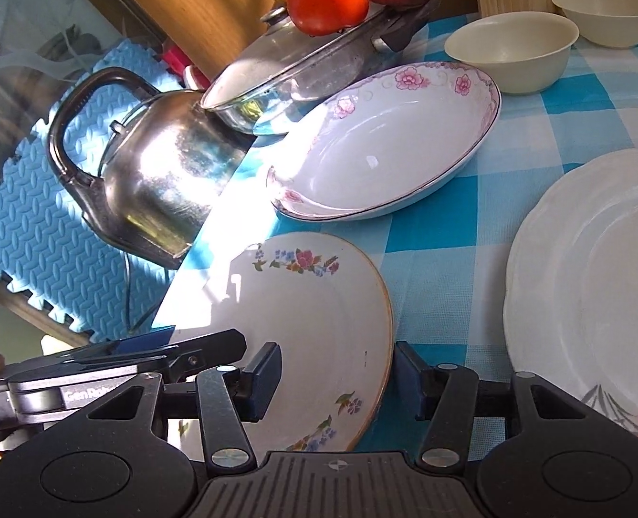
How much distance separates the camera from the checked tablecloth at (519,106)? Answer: 8.9 in
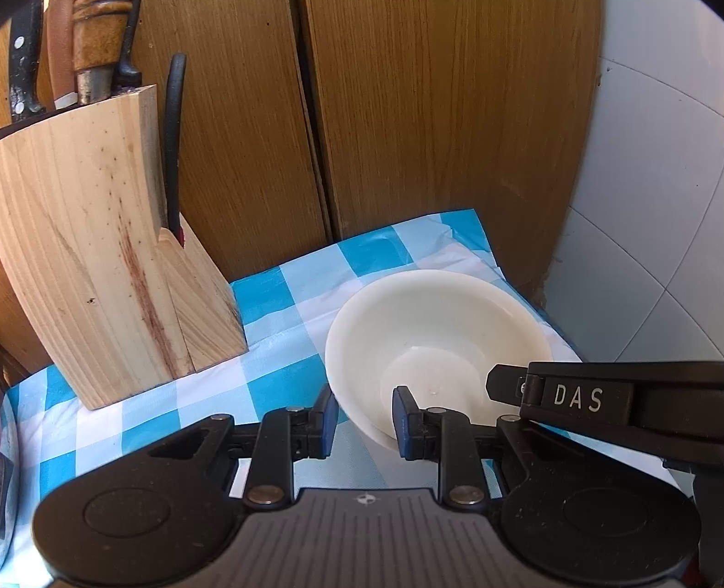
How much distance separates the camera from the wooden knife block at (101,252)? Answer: 5.9 in
